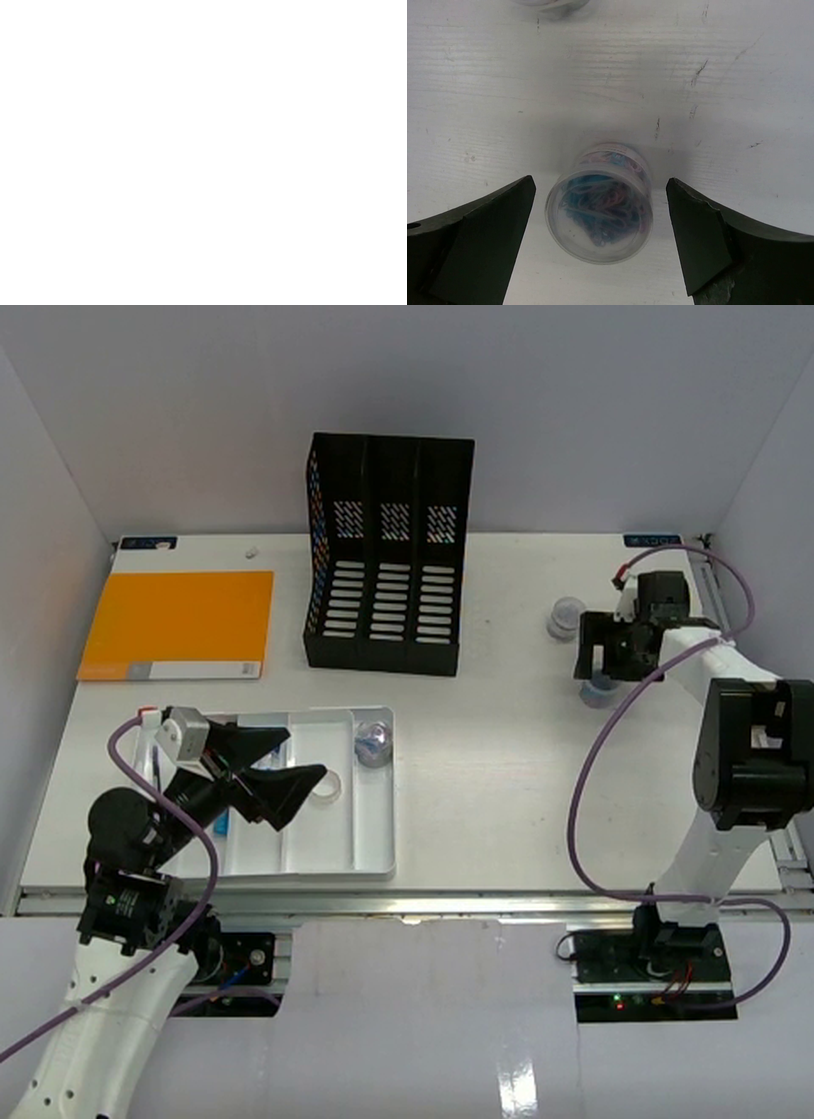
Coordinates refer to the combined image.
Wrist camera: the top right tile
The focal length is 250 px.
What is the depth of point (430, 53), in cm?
17.6
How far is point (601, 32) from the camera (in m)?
0.16
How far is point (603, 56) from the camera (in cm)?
16.0
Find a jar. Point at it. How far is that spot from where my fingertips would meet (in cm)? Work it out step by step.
Where the fingertips would meet: at (599, 184), depth ~ 14.9 cm
Jar: at (599, 216), depth ~ 13.8 cm
Ahead = object depth - fingertip depth = 13.8 - 14.9 = -1.1 cm
Right of the fingertips ~ 0.0 cm
Down from the fingertips ~ 1.7 cm
Distance = sqrt(ahead**2 + right**2 + down**2) = sqrt((-1.1)**2 + 0.0**2 + 1.7**2) = 2.0 cm
